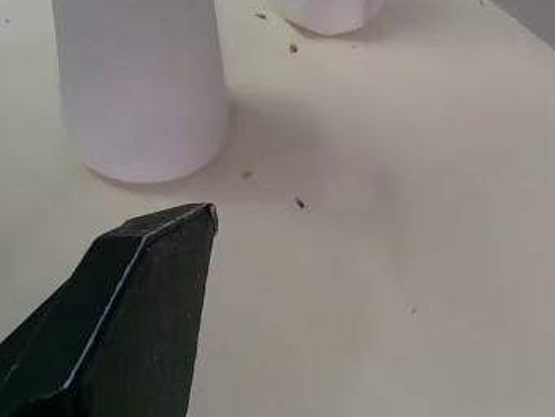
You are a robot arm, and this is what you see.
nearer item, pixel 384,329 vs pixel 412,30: pixel 384,329
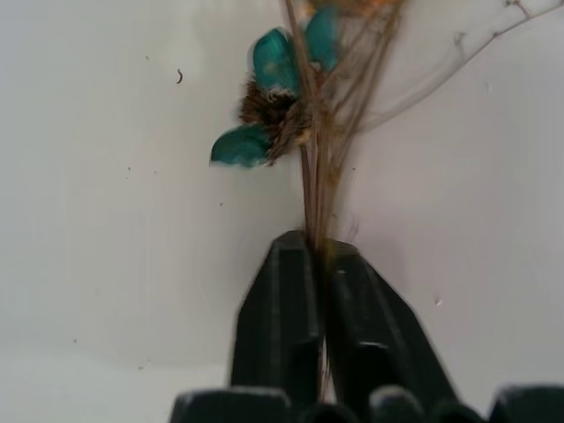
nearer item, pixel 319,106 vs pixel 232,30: pixel 319,106
